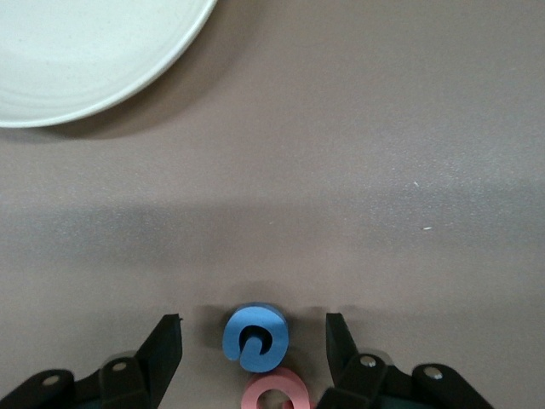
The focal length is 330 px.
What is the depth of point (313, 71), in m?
0.165
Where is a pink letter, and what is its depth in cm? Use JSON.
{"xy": [276, 392], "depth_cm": 16.4}
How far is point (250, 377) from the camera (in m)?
0.165
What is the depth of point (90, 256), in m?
0.171
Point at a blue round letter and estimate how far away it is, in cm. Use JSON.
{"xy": [255, 336], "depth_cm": 15.9}
